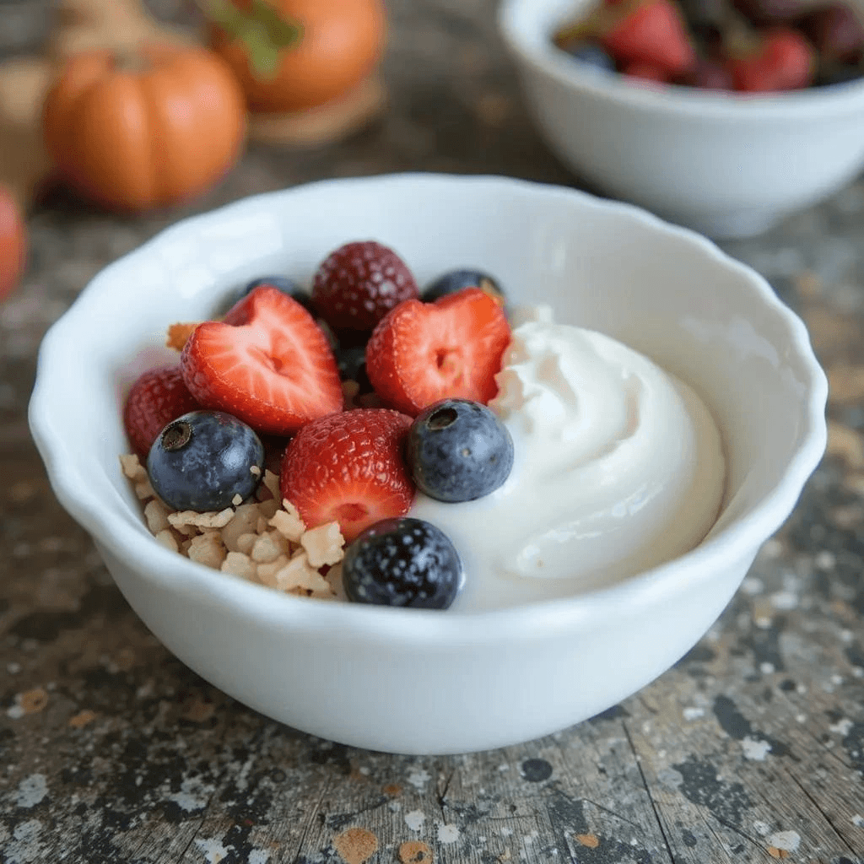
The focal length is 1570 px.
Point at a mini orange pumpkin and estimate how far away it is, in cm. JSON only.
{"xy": [144, 125], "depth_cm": 41.4}
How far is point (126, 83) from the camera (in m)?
0.412
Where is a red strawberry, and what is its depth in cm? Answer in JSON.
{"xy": [263, 364], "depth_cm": 27.2}
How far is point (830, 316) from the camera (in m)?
0.379
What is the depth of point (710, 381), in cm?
29.3
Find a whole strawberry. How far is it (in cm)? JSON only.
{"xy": [348, 470], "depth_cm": 25.2}
